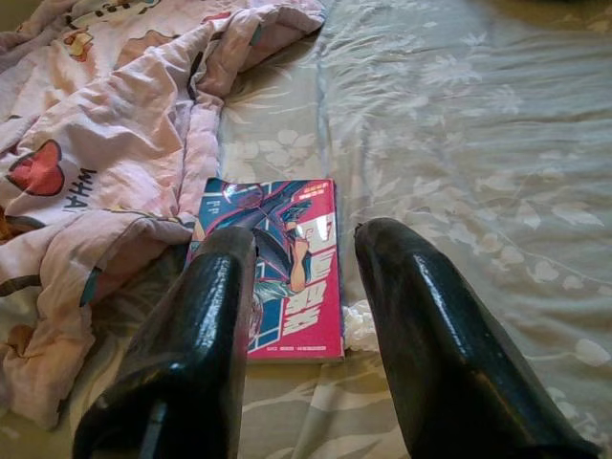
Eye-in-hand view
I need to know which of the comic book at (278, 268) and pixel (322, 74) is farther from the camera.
pixel (322, 74)
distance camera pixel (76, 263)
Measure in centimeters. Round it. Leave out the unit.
30
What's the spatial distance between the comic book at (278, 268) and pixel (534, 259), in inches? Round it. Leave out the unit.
9
